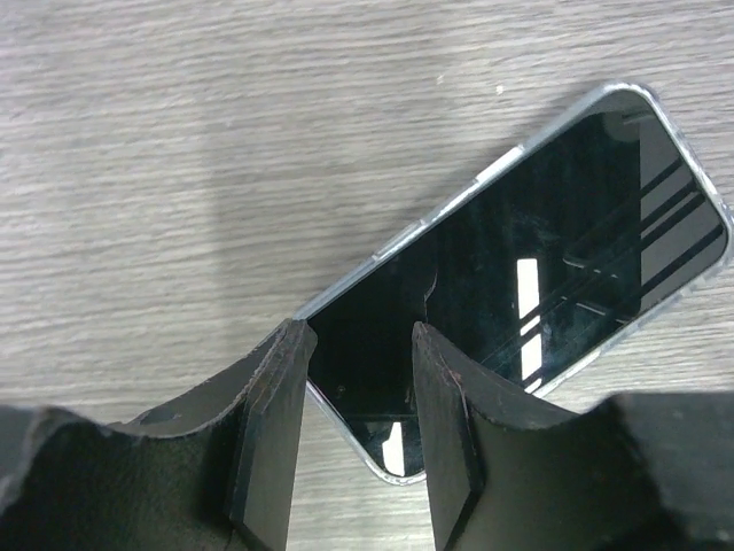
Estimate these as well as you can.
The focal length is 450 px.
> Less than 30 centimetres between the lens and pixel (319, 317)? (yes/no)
Yes.
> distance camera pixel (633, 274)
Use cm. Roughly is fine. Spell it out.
Sixteen centimetres.
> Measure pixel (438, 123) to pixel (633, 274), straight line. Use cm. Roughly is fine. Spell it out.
Nine centimetres.
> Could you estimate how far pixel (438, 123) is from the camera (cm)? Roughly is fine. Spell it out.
Fifteen centimetres.
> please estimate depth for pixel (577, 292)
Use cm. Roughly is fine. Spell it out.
Sixteen centimetres.
